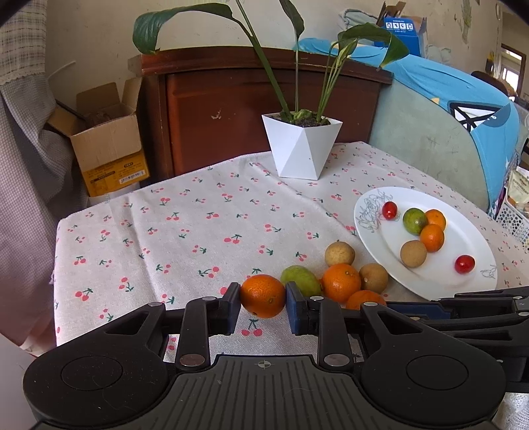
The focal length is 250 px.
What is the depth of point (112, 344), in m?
0.059
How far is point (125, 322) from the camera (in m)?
0.077
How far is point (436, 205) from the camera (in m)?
0.295
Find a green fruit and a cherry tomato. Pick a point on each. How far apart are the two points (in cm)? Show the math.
Green fruit: at (307, 282), depth ≈ 17.5 cm
Cherry tomato: at (465, 263), depth ≈ 19.8 cm
Gap in the image plane ≈ 18.3 cm
Depth gap = 19.8 − 17.5 = 2.3 cm
Total distance = √(gap in the image plane² + depth gap²) = √(18.3² + 2.3²) = 18.4 cm
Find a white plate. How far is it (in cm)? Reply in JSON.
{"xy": [436, 279], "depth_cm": 20.2}
